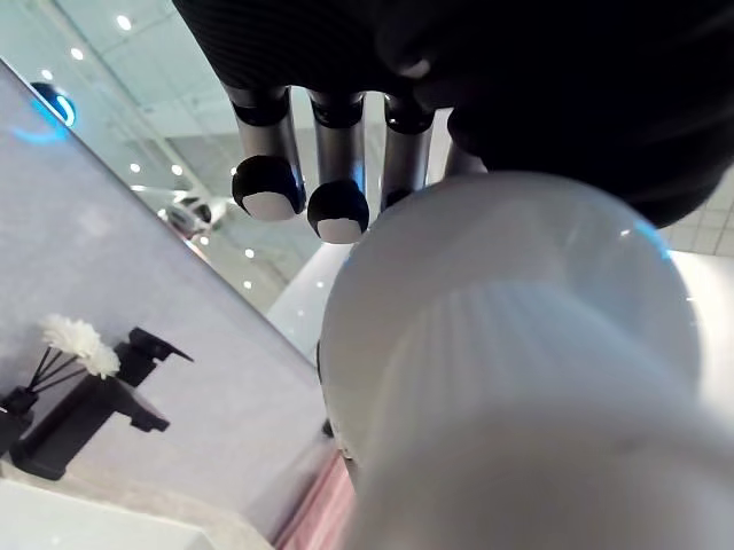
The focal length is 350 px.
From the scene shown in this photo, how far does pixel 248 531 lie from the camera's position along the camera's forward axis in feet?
2.359

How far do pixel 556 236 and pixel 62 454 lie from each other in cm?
60.2

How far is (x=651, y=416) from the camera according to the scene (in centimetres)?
4.8

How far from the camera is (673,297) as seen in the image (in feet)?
0.232

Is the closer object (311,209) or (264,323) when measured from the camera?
(311,209)

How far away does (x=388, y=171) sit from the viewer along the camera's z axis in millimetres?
122

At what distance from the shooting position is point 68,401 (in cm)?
44.2

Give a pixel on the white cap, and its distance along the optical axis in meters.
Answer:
(505, 379), 0.050 meters

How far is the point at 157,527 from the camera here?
51.6 cm

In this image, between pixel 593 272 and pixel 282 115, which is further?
pixel 282 115

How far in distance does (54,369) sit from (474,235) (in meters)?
0.589

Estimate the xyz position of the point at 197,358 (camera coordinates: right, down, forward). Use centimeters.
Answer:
(-32.0, 13.1, 62.2)

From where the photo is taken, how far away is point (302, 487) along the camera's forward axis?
88.2 cm

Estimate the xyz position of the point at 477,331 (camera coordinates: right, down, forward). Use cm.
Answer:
(1.7, 0.8, 5.8)

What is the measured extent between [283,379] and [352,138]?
0.750 meters

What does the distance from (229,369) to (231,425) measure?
120 millimetres

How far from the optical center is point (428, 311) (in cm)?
6.8

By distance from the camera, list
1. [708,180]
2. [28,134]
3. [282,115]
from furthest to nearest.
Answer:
1. [28,134]
2. [282,115]
3. [708,180]
